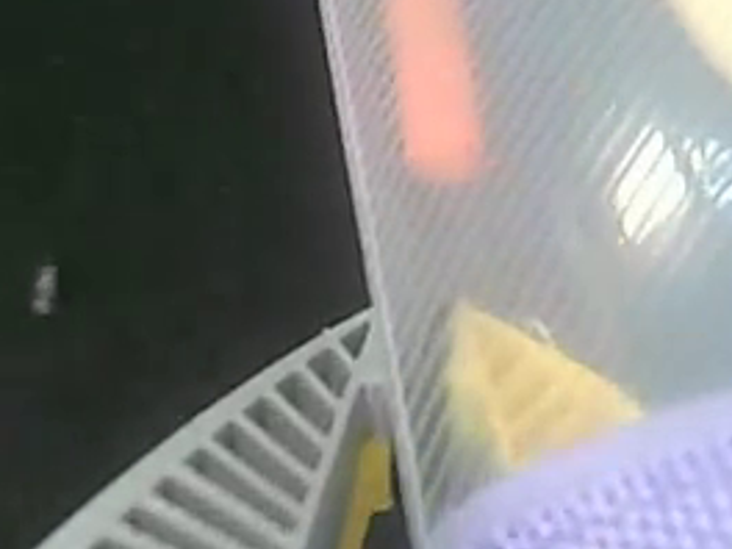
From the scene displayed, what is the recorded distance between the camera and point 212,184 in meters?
0.227

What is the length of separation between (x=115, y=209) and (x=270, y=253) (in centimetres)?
2.8

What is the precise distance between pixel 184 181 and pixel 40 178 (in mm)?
24

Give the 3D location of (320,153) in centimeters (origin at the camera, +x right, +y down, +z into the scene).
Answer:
(-0.8, -2.1, 22.5)

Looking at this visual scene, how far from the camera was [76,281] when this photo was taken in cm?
23.0

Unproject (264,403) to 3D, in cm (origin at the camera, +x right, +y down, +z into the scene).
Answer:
(-0.8, 1.0, 10.2)

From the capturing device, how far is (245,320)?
229mm

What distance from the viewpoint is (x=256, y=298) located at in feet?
0.749

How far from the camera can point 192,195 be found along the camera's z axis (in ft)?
0.747

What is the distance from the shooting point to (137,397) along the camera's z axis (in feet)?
0.758

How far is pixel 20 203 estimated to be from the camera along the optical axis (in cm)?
23.0

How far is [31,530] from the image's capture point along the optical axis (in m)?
0.234
